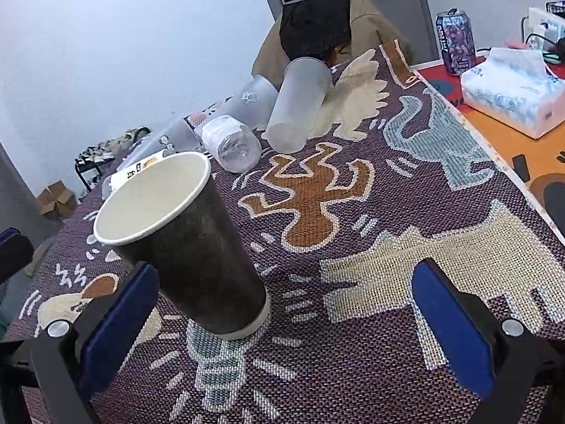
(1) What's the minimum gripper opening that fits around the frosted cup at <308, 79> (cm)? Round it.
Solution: 7
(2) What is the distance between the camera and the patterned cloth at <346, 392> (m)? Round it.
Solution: 0.17
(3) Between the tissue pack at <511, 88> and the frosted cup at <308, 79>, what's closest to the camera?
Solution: tissue pack
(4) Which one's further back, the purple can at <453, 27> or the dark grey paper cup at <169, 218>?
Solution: purple can
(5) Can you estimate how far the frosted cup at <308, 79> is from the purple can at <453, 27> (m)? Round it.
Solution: 0.27
